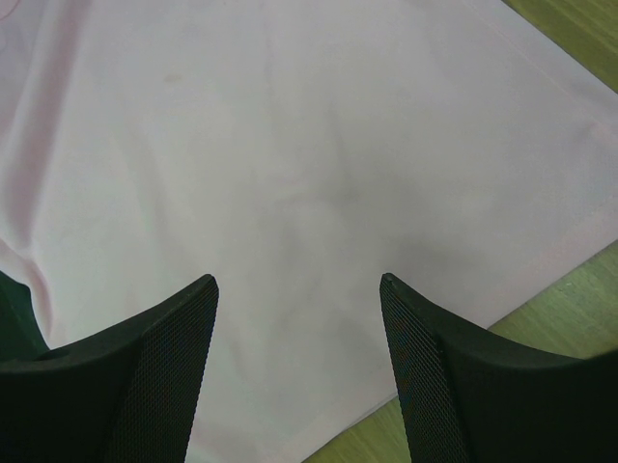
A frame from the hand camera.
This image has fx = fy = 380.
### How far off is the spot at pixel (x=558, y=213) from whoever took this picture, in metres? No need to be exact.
Approx. 0.21 m.

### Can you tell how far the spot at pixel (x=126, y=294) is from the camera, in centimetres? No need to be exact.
Approx. 32 cm.

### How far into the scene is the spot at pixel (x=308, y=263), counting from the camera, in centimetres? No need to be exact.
Approx. 26 cm.

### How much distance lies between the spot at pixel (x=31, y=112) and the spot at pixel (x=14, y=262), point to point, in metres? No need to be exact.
Approx. 0.15 m.

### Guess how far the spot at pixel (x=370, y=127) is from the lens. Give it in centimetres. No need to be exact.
Approx. 24 cm.

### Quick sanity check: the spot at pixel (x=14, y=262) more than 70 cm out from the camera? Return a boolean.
False

